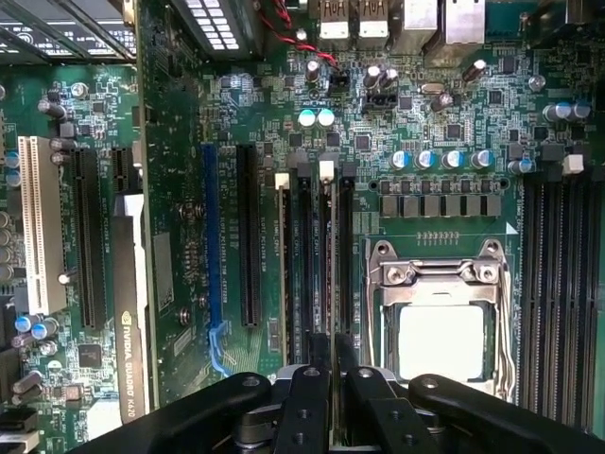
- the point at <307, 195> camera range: 7in.
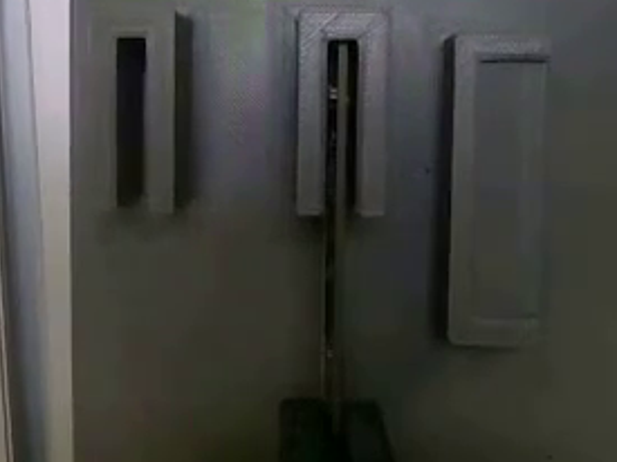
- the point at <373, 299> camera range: 7in.
